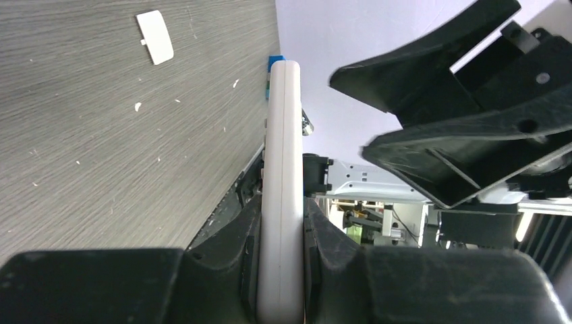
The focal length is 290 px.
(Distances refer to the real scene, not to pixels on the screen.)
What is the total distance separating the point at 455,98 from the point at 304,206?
0.150 meters

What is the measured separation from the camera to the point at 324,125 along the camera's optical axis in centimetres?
85.1

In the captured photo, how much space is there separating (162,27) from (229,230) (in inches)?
12.05

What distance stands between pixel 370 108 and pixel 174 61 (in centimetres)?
57.1

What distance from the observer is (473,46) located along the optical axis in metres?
0.191

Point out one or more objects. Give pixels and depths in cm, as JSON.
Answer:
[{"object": "smooth white plastic remote", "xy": [283, 135], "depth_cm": 13.0}]

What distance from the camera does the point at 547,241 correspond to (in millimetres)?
3096

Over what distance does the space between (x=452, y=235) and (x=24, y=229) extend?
1.102m

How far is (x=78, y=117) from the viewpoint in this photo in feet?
0.761

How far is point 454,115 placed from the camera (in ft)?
0.659

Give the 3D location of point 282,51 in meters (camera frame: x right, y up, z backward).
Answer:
(-0.010, 0.289, -0.758)

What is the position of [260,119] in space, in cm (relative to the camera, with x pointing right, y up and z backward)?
(-5.5, 9.1, -61.6)

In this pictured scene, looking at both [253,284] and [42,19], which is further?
[42,19]

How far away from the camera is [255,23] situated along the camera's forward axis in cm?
57.5

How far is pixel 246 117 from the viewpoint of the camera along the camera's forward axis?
21.61 inches

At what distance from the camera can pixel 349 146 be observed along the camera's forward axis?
0.859m

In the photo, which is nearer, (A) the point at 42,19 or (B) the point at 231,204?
(A) the point at 42,19
